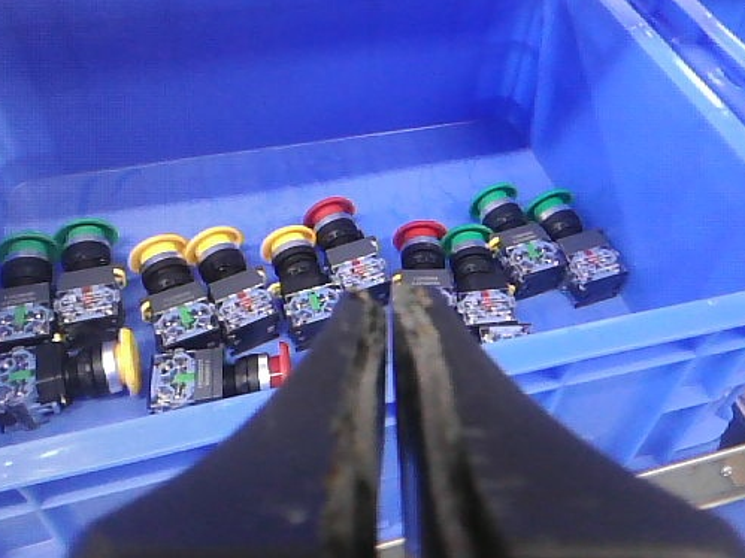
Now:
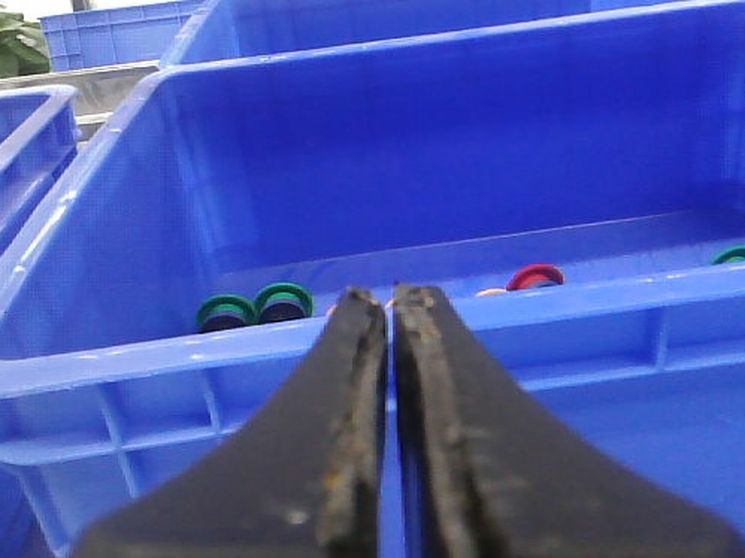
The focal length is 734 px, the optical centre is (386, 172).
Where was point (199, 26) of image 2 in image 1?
out of view
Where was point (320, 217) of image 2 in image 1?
[121, 130]
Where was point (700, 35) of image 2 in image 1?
out of view
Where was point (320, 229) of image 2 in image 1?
[121, 140]
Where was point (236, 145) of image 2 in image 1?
[23, 65]
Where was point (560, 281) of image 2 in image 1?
[352, 211]
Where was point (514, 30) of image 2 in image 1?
out of view
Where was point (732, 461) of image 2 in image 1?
hidden
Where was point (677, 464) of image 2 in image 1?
hidden
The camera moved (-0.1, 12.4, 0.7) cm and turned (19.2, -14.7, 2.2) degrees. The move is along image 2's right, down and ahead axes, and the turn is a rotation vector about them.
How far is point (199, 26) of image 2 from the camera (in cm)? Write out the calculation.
Same point in image 1: out of view, so can't triangulate
Depth ≈ 63.3 cm
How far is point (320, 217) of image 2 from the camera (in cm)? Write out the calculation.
Same point in image 1: (121, 130)
Lens distortion: small
With the camera's turn undone = (121, 130) rotated by (-19.2, 14.7, -2.2) degrees = (319, 385)
Disparity in y = 385 − 217 = 168 px
Pixels from centre = 385 − 172 = 213 px
Depth = (focal length × move down − pixels from centre × move ahead) / disparity = (734 × 12.4 − 213 × 0.7) / 168 = (9101.6 − 149.1) / 168 = 8952.5 / 168 = 53.3 cm
